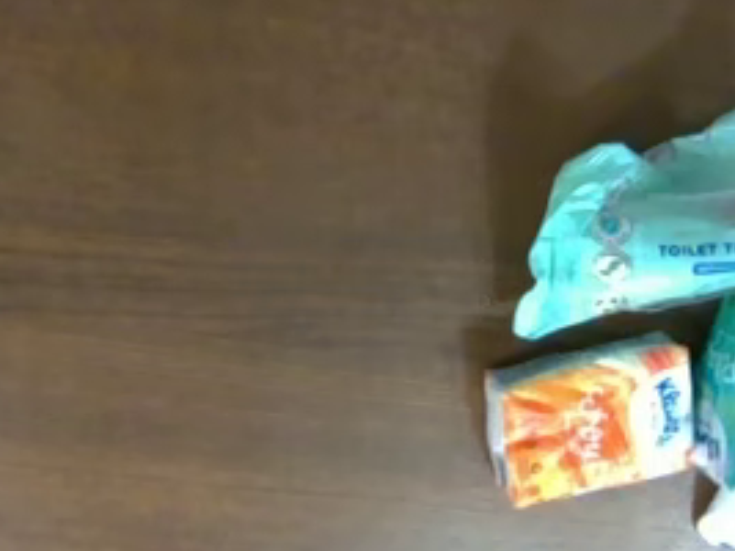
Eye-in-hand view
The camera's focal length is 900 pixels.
Q1. Compute the norm of the vector from the spot at pixel (527, 254) to the teal pack at (678, 210). Reply in plain English.
A1. approx 59 mm

Q2. What is the Euclidean distance between the spot at pixel (502, 287) and the spot at pixel (651, 486)? Reply in plain English.
A2. That's roughly 113 mm.

Q3. How far apart are the spot at pixel (626, 365) and the spot at pixel (45, 235) in real space, point to point? Reply in plain English.
A3. Looks like 220 mm.

Q4. The teal pack at (678, 210) — depth? Reply in plain English.
A4. Approximately 316 mm.

Q5. Between the spot at pixel (510, 389) and the spot at pixel (598, 1), how far is it? Reply in plain English.
A5. approx 146 mm

Q6. How far does the camera sit from the spot at pixel (502, 287)? Reply in plain English.
A6. Approximately 350 mm.

Q7. Tell me the distance from the viewpoint to the spot at pixel (651, 486). Reply in plain English.
A7. The spot at pixel (651, 486) sits about 383 mm away.

